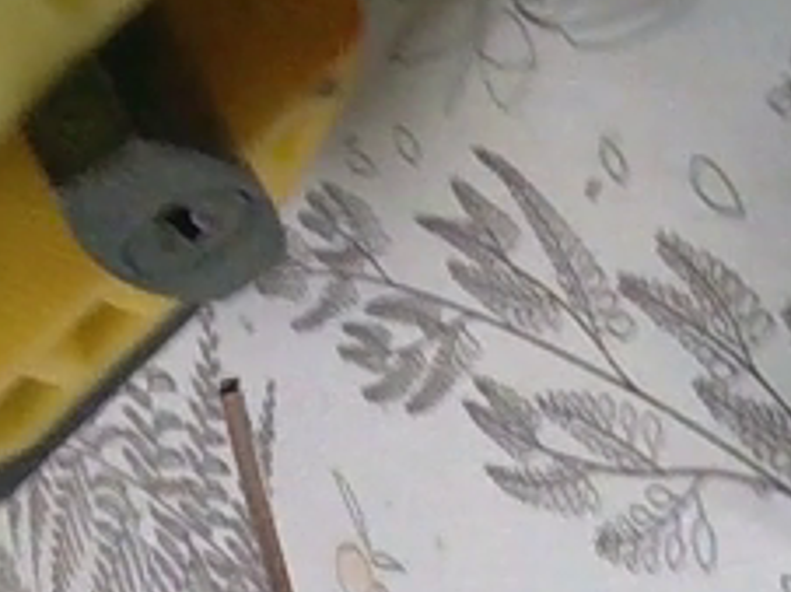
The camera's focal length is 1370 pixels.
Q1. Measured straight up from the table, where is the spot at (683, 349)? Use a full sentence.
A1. Measured up from the table, the spot at (683, 349) is at 0.0 centimetres.

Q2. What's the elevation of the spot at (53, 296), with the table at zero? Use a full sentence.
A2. The spot at (53, 296) is 5.3 centimetres above the table.

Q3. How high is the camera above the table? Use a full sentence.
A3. The camera is 9.3 centimetres above the table.

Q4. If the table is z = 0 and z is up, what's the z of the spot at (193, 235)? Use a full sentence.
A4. Relative to the table, the height of the spot at (193, 235) is 4.7 centimetres.

